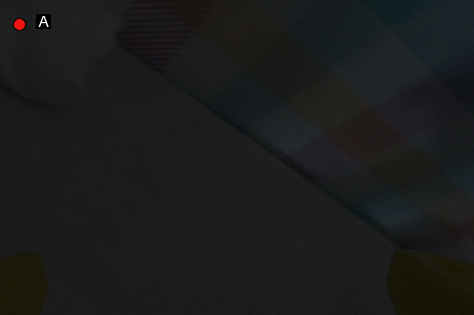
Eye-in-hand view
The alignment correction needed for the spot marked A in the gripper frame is 20.4 cm left and 2.6 cm up.
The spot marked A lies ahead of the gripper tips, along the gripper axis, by 30.7 cm.
